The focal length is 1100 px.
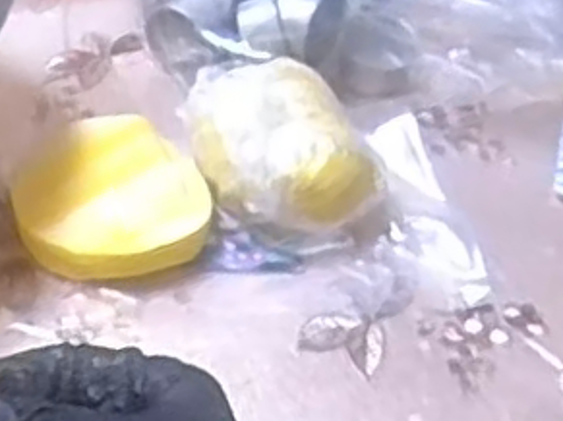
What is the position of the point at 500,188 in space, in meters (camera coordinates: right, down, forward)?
(0.105, -0.011, 0.560)

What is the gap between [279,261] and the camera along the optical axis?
19.94 inches

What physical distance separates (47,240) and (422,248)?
0.169 metres

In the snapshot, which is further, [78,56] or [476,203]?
[78,56]

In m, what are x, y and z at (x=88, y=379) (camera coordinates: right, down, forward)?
(-0.064, 0.057, 0.366)

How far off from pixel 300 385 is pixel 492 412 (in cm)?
7.5

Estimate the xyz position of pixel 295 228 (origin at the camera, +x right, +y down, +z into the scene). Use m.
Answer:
(0.006, 0.008, 0.505)

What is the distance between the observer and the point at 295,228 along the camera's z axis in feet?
1.656

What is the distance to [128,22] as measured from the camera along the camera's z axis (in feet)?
2.085

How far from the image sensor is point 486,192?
21.96 inches

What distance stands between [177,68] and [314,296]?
17.5cm

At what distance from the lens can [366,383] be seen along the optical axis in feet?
1.518

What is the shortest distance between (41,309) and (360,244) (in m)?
0.149

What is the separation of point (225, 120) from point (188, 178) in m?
0.032

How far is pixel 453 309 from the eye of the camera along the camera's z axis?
0.495 meters

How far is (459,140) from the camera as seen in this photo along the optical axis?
583 millimetres

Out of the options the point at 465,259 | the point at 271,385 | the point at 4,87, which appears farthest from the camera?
the point at 4,87

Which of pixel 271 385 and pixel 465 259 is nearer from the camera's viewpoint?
pixel 271 385

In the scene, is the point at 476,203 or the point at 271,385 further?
the point at 476,203

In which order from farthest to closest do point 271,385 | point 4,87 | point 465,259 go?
1. point 4,87
2. point 465,259
3. point 271,385

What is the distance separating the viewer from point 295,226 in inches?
19.85

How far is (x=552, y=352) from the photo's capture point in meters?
0.483

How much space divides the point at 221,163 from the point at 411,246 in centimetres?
9.3
